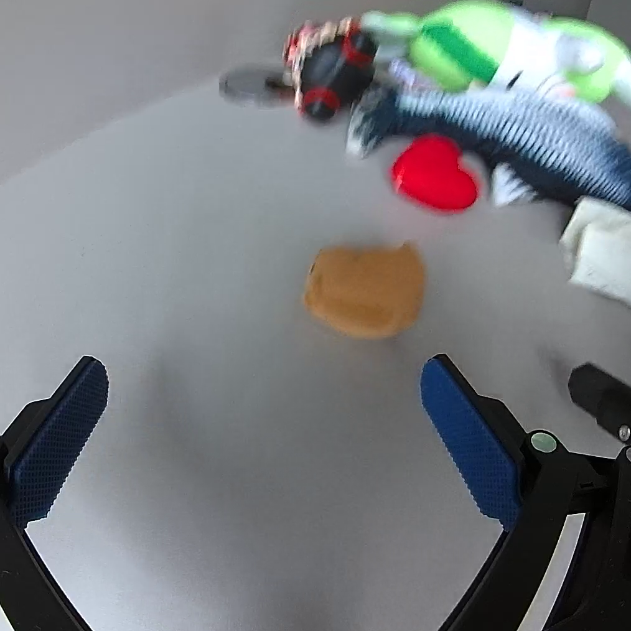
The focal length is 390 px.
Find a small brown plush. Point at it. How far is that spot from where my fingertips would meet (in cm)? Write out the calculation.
Where the fingertips would meet: at (265, 364), depth ≈ 13.1 cm
Small brown plush: at (363, 291), depth ≈ 13.9 cm
Ahead = object depth − fingertip depth = 13.9 − 13.1 = 0.8 cm
Right of the fingertips ≈ 3.6 cm
Down from the fingertips ≈ -2.5 cm
Distance = √(ahead² + right² + down²) = √(0.8² + 3.6² + (-2.5)²) = 4.5 cm
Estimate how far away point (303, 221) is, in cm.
20.0
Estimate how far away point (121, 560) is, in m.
0.10
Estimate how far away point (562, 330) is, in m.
0.16
